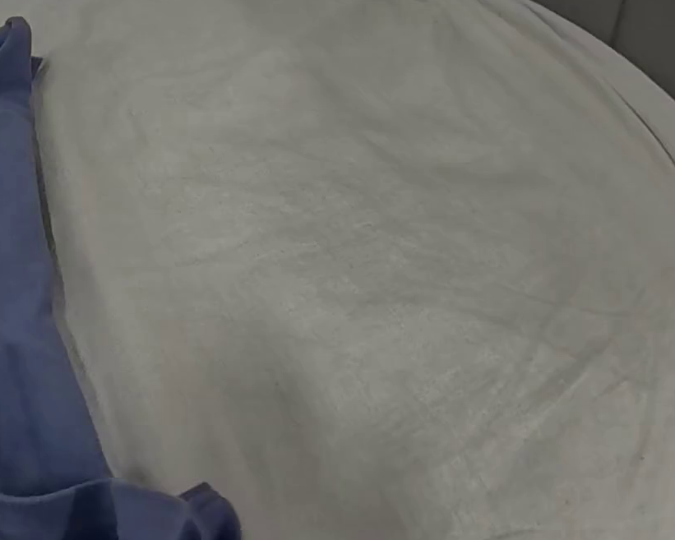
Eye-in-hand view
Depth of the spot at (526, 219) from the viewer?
~9.5 in.

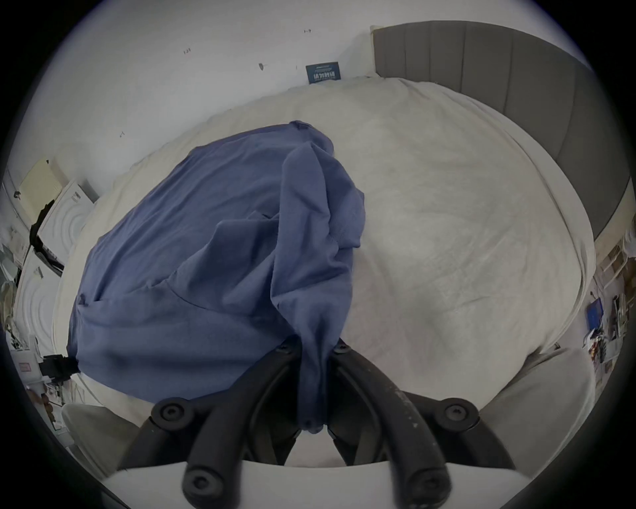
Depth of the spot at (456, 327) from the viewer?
~4.4 in.

